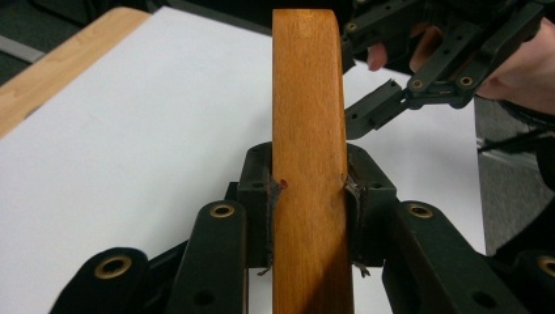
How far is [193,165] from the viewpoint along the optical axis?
0.30 m

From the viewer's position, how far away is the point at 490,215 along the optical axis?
106.5cm

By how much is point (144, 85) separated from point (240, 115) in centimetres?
13.0

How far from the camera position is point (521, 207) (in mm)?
1096

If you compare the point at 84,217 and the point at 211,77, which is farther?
the point at 211,77

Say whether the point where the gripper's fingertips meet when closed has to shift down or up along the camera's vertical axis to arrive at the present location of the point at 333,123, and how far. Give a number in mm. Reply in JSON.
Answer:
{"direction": "up", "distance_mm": 18}

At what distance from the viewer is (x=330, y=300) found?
0.08 meters

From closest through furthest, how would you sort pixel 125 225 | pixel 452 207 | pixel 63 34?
pixel 125 225, pixel 452 207, pixel 63 34

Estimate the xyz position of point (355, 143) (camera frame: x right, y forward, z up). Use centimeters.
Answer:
(9.3, 34.0, 1.7)

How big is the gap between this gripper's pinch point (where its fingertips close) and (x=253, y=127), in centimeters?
23.2

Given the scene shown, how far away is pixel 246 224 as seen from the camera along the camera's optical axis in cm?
7.2

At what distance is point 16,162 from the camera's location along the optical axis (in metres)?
0.28

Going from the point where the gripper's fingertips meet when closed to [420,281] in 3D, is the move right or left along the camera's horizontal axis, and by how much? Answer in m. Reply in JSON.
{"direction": "right", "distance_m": 0.020}

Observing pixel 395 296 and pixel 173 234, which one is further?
pixel 173 234

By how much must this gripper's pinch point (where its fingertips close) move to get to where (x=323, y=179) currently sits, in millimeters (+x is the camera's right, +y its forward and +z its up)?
(5, -26, 1)

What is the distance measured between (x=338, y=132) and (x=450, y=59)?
10.3cm

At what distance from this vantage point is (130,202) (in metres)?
0.27

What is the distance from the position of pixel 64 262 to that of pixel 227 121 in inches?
8.05

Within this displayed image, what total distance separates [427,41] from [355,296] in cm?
21.0

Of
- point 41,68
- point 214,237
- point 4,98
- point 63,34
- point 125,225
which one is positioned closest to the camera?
point 214,237

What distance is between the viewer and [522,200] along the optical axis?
111.1 cm

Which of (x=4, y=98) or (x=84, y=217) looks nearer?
(x=84, y=217)

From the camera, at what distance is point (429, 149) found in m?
0.34

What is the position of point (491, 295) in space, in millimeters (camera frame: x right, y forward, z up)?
(37, 49, -24)

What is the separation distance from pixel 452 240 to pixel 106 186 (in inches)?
11.69

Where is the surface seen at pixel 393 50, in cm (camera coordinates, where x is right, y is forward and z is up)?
(8.4, 20.5, 7.7)
